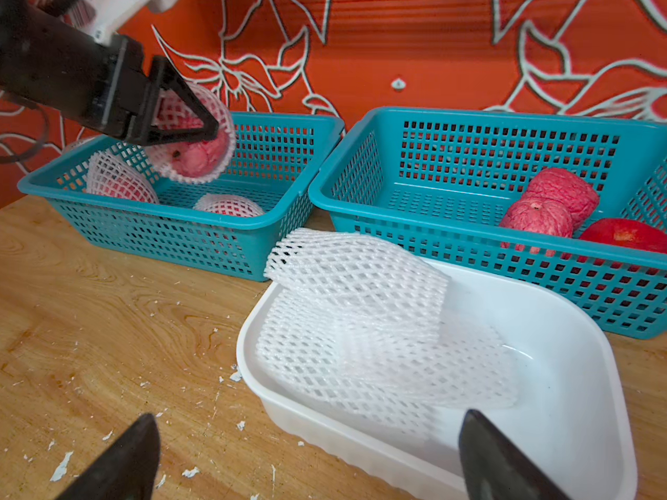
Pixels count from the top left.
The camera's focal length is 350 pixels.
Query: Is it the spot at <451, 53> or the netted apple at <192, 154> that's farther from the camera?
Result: spot at <451, 53>
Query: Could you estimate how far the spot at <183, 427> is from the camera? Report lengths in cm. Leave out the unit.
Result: 28.4
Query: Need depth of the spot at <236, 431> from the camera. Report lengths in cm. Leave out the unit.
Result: 28.2
